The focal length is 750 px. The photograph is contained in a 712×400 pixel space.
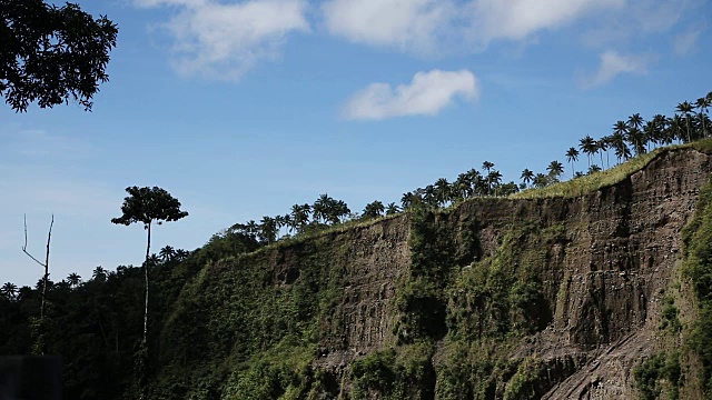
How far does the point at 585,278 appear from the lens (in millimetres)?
46719

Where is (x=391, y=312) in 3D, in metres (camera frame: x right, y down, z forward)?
(2.63, 8.47, 56.34)

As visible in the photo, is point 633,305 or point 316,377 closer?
point 633,305

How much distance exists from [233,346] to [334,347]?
37.2 ft

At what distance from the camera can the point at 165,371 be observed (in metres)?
65.2

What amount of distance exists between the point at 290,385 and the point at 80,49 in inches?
2023

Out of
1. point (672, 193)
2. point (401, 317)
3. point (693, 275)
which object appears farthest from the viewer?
point (401, 317)

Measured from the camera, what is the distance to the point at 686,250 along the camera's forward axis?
4175 cm

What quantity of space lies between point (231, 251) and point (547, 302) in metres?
38.0

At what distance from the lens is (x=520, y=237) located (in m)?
52.3

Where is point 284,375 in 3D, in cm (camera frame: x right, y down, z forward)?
(-549, 1340, 5744)

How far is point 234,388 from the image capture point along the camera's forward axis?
2354 inches

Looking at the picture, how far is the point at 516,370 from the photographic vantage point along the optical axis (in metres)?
45.7

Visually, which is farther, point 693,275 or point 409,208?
point 409,208

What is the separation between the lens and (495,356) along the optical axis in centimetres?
4784

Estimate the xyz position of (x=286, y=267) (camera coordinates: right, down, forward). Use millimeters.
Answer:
(-6149, 5952, 66438)

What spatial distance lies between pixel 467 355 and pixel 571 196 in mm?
12699

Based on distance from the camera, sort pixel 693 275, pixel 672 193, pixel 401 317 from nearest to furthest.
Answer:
pixel 693 275, pixel 672 193, pixel 401 317

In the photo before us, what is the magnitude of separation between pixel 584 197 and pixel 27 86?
46.0 m

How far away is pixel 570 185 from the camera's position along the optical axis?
172 feet

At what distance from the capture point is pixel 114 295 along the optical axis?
239 ft

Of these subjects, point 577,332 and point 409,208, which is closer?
point 577,332

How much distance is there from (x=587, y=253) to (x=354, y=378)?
18.2m
